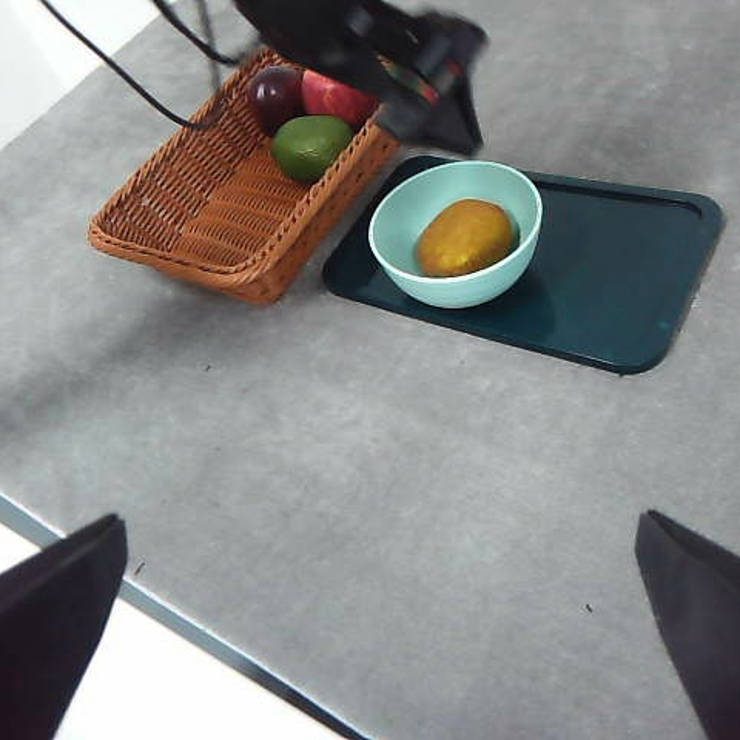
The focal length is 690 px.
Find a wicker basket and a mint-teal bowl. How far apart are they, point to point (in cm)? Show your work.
Wicker basket: pixel (208, 215), depth ≈ 64.1 cm
Mint-teal bowl: pixel (415, 204), depth ≈ 51.6 cm
Difference in the image plane ≈ 18.5 cm
Depth difference = 64.1 − 51.6 = 12.5 cm
Distance = √(difference in the image plane² + depth difference²) = √(18.5² + 12.5²) = 22.3 cm
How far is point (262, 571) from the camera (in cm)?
42.3
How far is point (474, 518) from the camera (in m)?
0.408
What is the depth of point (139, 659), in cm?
41.1
